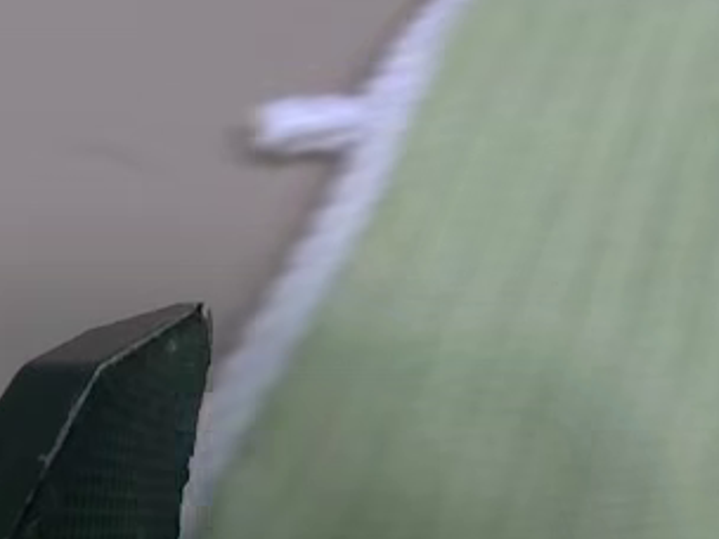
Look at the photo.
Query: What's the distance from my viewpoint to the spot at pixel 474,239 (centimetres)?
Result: I'd estimate 20.1cm.
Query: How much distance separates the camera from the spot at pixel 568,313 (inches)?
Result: Roughly 7.4in from the viewpoint.
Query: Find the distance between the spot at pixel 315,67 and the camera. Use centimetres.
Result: Depth: 23.9cm.
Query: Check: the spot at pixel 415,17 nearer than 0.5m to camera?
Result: yes
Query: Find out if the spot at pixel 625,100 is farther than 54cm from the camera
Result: no
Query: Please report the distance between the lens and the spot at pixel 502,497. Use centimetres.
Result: Depth: 16.5cm.
